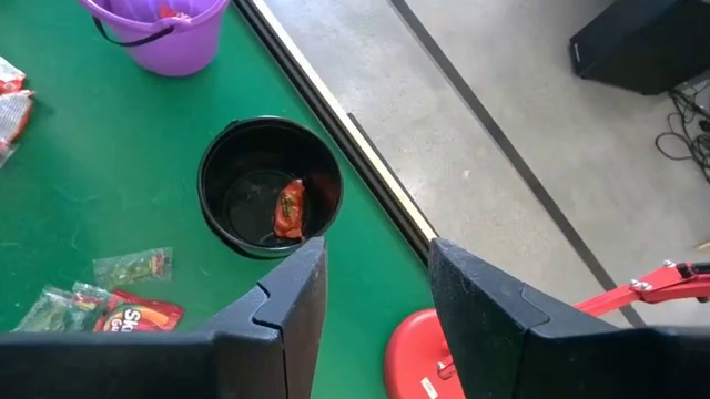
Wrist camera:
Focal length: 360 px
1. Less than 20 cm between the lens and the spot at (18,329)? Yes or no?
No.
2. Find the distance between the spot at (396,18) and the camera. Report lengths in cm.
175.3 cm.
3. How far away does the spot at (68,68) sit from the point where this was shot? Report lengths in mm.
461 mm.
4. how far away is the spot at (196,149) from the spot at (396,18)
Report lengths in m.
1.565 m.
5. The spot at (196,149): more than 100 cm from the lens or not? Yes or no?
No.
